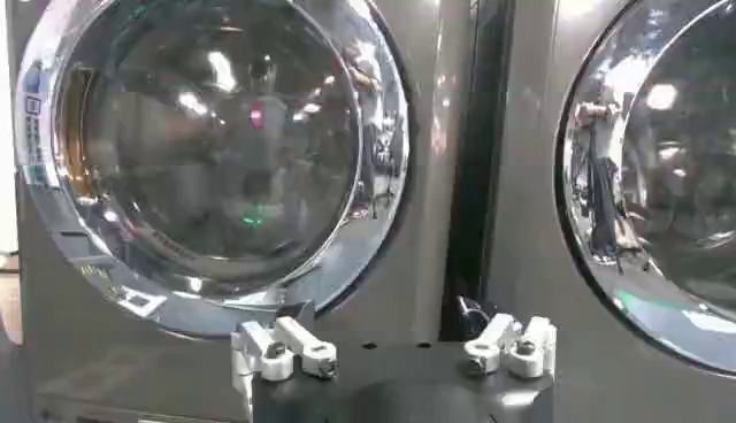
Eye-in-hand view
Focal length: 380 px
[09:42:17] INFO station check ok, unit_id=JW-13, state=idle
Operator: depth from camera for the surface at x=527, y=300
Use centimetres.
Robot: 59.1
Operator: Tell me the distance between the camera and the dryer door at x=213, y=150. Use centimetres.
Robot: 59.6
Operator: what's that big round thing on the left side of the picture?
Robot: it's the round glass door of a front-loading washer or dryer.
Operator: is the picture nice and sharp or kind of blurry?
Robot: kind of blurry
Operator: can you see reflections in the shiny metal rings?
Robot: yes, you can
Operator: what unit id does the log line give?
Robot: JW-13
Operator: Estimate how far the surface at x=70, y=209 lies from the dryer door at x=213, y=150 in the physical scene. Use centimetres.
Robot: 23.5
